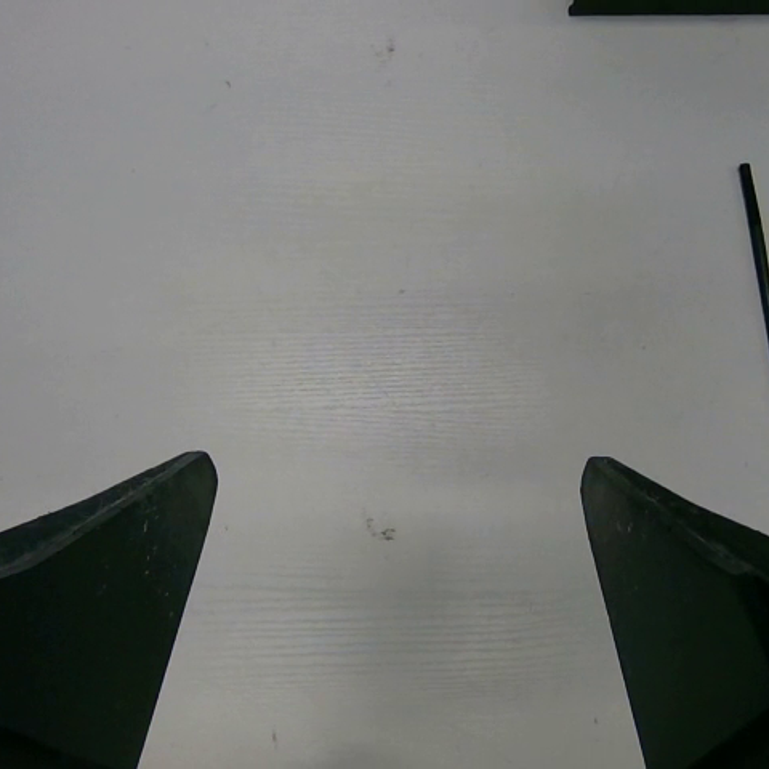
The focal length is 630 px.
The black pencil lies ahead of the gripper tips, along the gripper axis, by twenty-four centimetres.
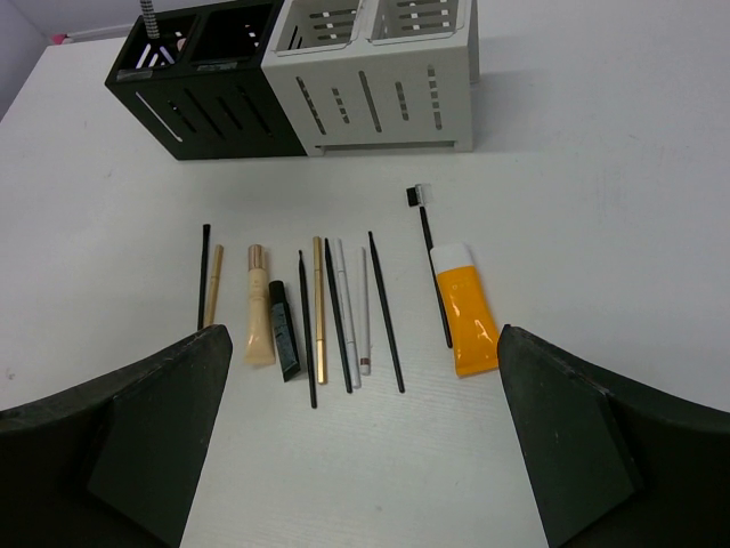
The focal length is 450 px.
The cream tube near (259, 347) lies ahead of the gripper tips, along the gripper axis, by fourteen centimetres.
